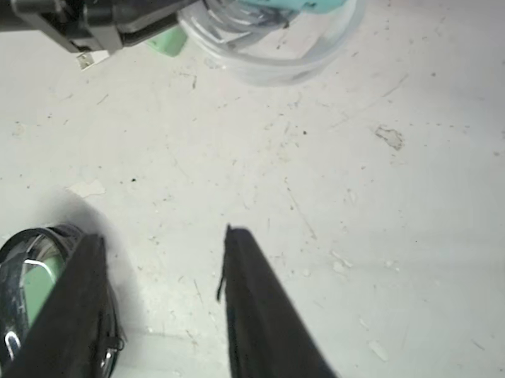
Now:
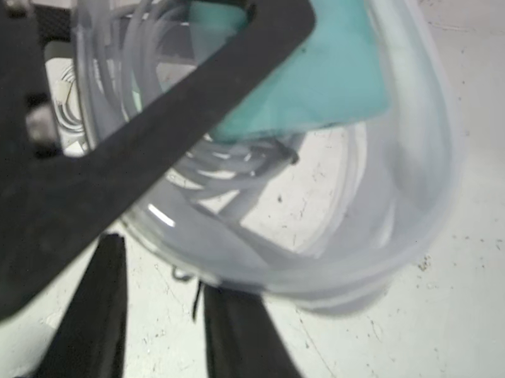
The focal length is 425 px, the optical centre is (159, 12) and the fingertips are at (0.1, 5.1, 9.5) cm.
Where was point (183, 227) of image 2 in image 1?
[209, 39]
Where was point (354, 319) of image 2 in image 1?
[333, 187]
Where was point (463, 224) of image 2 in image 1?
[436, 113]
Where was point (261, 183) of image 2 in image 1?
[264, 32]
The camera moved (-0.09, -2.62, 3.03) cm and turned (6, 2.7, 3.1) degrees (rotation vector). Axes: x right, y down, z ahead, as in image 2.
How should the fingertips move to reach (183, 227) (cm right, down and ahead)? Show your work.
In image 1: (209, 39)
Lens distortion: small
Corrected for the turn = (209, 39) rotated by (-6, -2.7, -3.1) degrees = (192, 82)
Shift in y = 82 − 227 = -145 px
Pixels from centre = 82 − 12 = 70 px
Depth = (focal length × move down − pixels from centre × move ahead) / shift = (425 × (-2.62) − 70 × 3.03) / (-145) = (-1113.5 − 212.1) / (-145) = -1325.6 / (-145) = 9.1 cm
Right of the camera ≈ 0.5 cm
Down from the camera ≈ 4.3 cm
Offset = (right, down, depth) − fingertips = (0.5, 4.3, 9.1) − (0.1, 5.1, 9.5) = (0.4, -0.8, -0.4) cm
Between the fingers? yes
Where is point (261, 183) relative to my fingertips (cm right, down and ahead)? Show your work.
In image 1: (264, 32)
Lens distortion: small, but non-square pixels can throw off triangulation
Depth by eye ≈ 10.8 cm
Right of the camera ≈ 2.6 cm
Down from the camera ≈ 4.1 cm
Offset = (right, down, depth) − fingertips = (2.6, 4.1, 10.8) − (0.1, 5.1, 9.5) = (2.5, -1.0, 1.3) cm
Between the fingers? no
